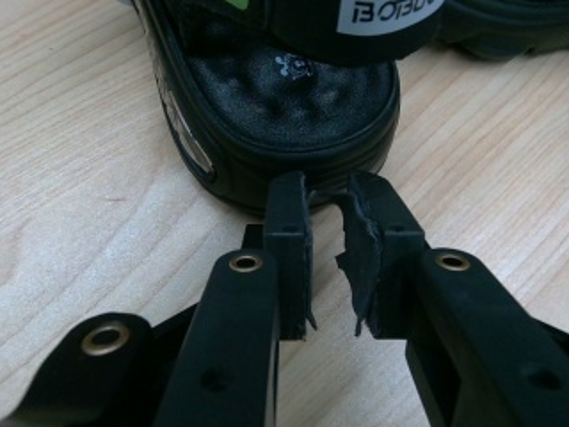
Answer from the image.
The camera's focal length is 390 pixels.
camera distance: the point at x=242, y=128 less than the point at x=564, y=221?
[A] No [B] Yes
B
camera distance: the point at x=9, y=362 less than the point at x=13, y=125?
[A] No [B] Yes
B
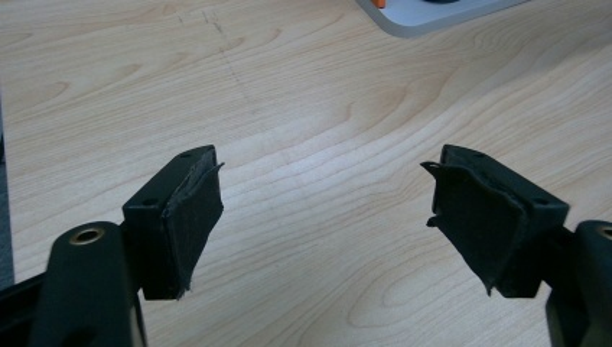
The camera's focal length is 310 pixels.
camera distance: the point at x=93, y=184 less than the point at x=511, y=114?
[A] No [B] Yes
B
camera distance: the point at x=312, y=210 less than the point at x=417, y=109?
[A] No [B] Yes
B
